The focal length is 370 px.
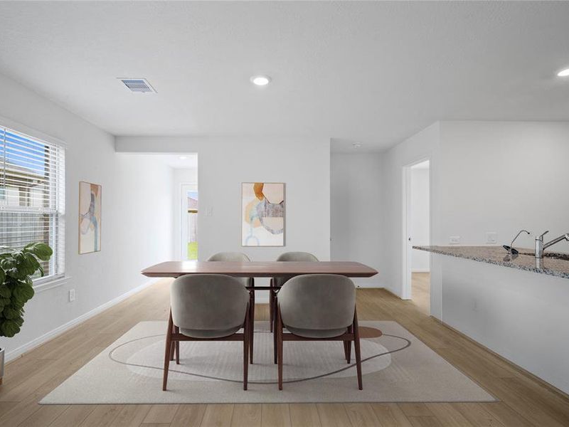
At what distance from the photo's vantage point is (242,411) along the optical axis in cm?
231

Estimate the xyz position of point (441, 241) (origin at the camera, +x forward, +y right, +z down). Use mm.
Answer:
(4497, 1886, 339)

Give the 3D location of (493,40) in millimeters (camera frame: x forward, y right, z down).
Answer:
(2519, 1401, -1164)

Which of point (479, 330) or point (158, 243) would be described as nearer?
point (479, 330)

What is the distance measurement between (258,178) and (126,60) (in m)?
2.83

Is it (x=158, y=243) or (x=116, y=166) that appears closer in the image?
(x=116, y=166)

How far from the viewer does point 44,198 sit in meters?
3.68

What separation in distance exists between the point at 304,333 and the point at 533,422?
1.45 metres

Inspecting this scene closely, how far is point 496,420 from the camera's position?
2.25 m

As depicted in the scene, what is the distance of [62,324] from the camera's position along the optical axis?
12.7 feet

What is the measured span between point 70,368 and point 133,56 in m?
2.52

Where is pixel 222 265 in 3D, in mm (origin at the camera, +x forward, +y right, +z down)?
(3363, -573, 480)

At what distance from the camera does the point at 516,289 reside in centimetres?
317

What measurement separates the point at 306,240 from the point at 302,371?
261 centimetres

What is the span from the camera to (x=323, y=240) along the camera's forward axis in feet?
17.6

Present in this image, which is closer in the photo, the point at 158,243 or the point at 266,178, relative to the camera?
the point at 266,178

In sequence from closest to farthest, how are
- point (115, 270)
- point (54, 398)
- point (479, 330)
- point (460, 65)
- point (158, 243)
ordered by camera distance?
1. point (54, 398)
2. point (460, 65)
3. point (479, 330)
4. point (115, 270)
5. point (158, 243)

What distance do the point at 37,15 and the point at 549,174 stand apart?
5.33 meters

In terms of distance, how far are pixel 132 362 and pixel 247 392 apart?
3.77ft

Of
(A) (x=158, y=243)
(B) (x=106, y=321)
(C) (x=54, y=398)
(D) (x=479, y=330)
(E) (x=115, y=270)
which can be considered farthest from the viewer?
(A) (x=158, y=243)

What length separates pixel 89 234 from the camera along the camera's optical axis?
4.51 m

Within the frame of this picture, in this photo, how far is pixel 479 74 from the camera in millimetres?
3110

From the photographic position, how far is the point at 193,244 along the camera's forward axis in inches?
336
